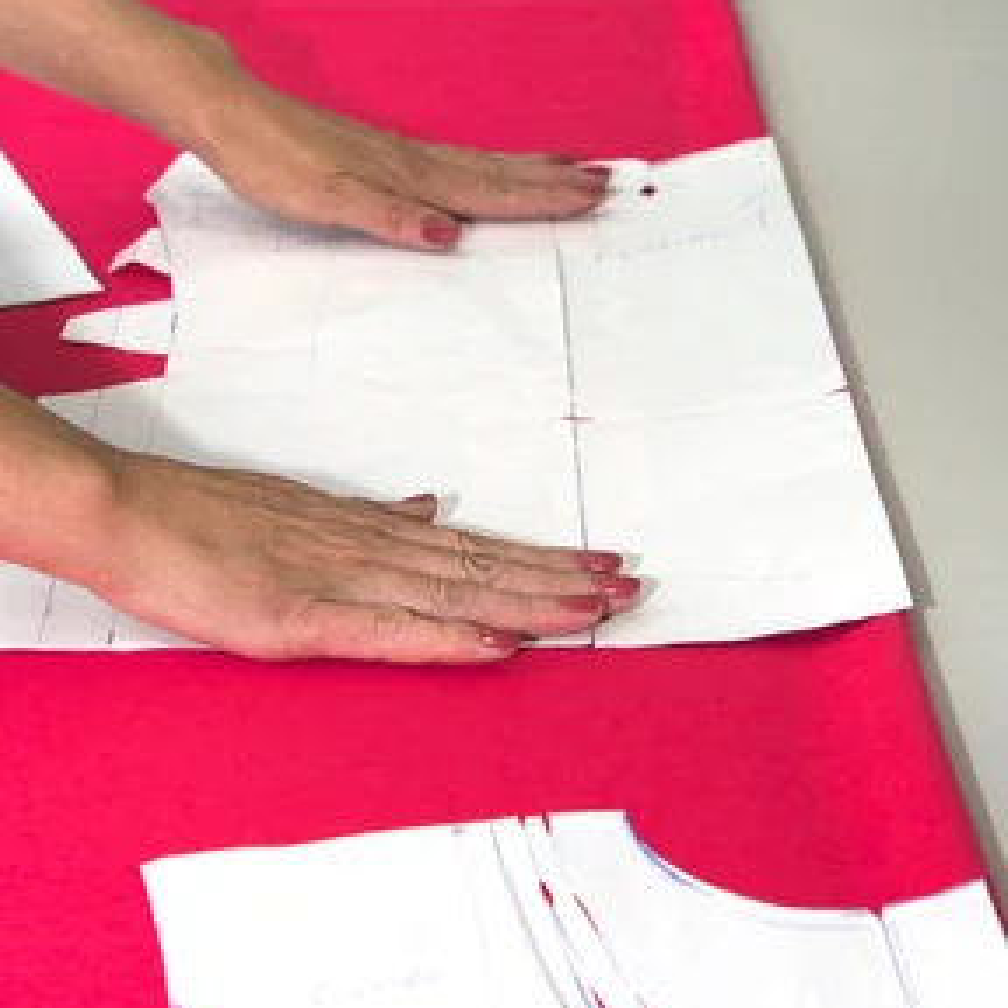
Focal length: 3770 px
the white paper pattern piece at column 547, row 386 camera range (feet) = 4.2
